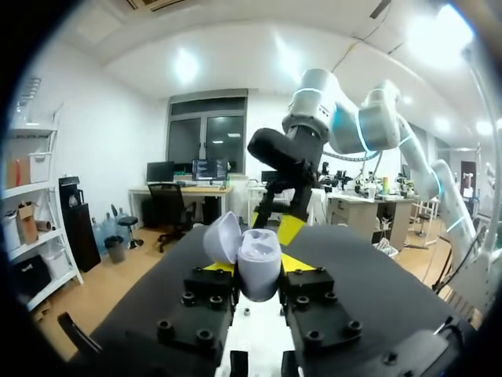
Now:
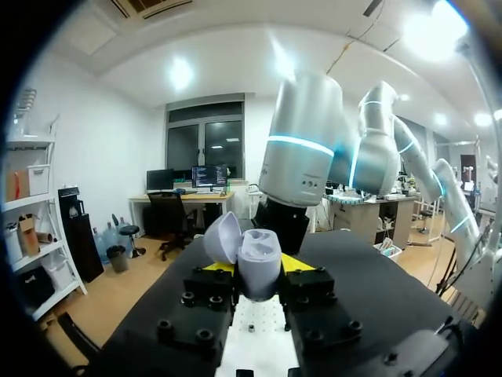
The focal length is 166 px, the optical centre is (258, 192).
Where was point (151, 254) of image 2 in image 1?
[149, 245]
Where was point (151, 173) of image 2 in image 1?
[152, 165]
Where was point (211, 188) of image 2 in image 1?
[211, 181]
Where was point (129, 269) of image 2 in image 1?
[126, 260]
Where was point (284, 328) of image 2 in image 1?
[281, 316]
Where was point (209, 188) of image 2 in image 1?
[209, 181]
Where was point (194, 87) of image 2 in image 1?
[199, 81]
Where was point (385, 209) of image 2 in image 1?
[383, 209]
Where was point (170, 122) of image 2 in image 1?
[172, 115]
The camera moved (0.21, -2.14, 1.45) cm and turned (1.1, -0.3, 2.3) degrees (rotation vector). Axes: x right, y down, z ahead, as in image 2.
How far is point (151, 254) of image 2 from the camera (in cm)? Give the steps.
Same point in image 1: (149, 245)
Lens distortion: too large to triangulate
Depth by eye: about 181.3 cm
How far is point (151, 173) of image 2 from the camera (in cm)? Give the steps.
Same point in image 1: (152, 165)
Lens distortion: too large to triangulate
Depth by eye: about 242.6 cm
